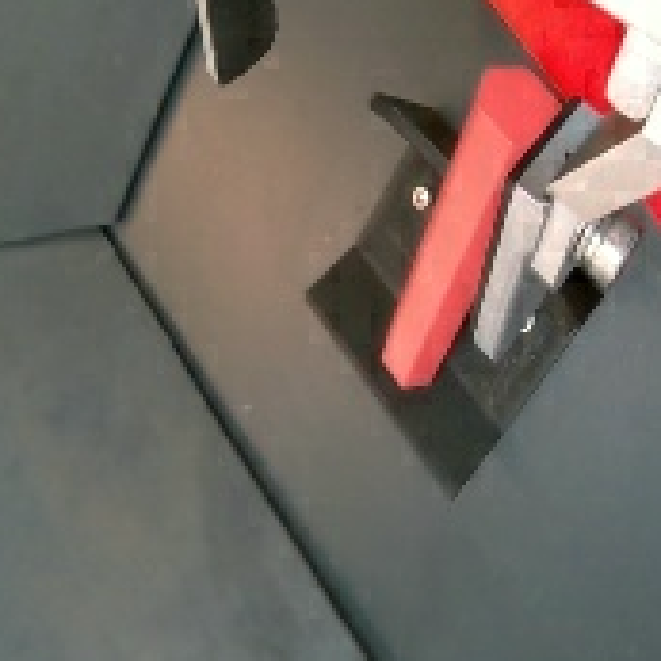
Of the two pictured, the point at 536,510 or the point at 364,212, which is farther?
the point at 364,212

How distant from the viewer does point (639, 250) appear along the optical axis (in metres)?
0.291

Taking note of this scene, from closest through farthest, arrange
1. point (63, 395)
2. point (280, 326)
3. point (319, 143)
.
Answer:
point (319, 143), point (280, 326), point (63, 395)

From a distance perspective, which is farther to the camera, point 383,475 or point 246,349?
point 246,349

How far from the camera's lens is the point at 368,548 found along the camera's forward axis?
392mm

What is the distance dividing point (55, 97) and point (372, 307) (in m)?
0.262

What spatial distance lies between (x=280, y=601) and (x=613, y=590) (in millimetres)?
202

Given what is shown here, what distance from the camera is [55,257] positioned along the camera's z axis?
18.70 inches

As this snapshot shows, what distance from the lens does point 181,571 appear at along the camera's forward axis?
1.332ft

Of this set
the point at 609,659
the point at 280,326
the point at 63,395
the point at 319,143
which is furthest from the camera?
the point at 63,395

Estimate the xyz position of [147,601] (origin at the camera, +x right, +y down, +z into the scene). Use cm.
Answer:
(-12.1, 13.4, 39.9)

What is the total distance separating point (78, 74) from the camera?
41.5 cm

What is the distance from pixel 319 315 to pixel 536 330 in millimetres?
121

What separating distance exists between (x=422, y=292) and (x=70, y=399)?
0.289m

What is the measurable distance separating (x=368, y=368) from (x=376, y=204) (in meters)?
0.074

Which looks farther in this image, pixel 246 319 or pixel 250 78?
pixel 246 319

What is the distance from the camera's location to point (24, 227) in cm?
46.7

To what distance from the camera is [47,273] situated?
0.471m

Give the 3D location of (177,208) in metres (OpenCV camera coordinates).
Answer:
(-0.115, -0.069, 0.444)

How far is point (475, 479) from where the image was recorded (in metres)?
0.349

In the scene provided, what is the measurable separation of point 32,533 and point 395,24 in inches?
13.61

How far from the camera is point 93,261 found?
0.475m

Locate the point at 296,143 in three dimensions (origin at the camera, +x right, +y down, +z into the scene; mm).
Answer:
(-22, -92, 384)
